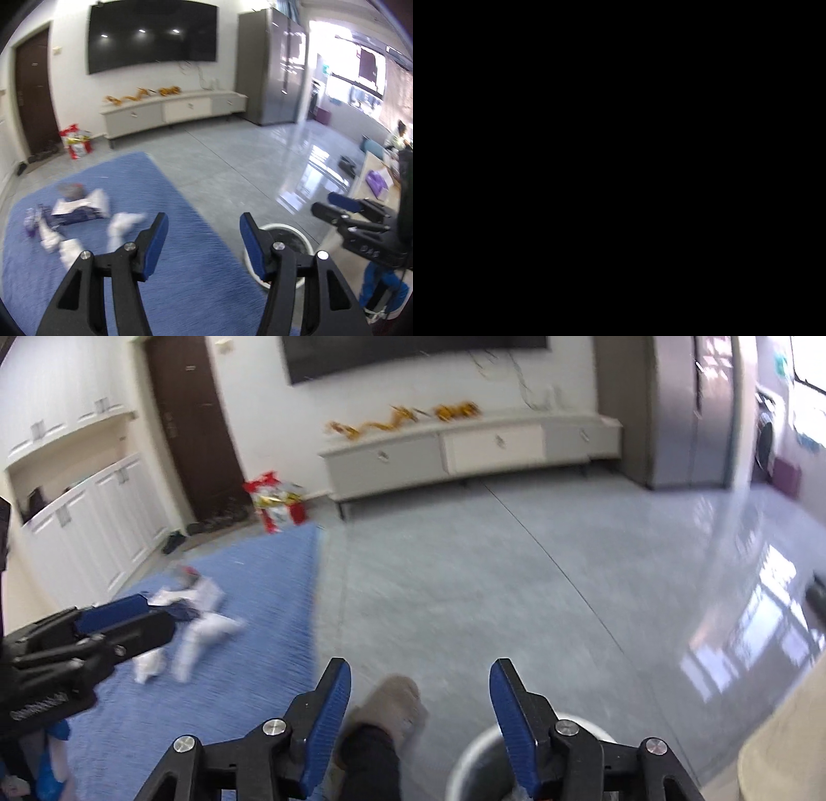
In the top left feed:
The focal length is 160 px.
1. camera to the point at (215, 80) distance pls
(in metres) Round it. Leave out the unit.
1.85
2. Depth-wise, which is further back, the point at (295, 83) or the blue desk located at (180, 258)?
point at (295, 83)
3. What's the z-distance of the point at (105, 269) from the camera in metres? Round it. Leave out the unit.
0.06
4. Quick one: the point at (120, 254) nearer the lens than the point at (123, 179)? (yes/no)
Yes.
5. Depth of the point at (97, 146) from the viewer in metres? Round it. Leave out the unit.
1.49
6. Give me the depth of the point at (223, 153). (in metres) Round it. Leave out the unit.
1.37
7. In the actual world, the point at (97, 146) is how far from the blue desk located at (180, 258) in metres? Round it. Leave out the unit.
1.79
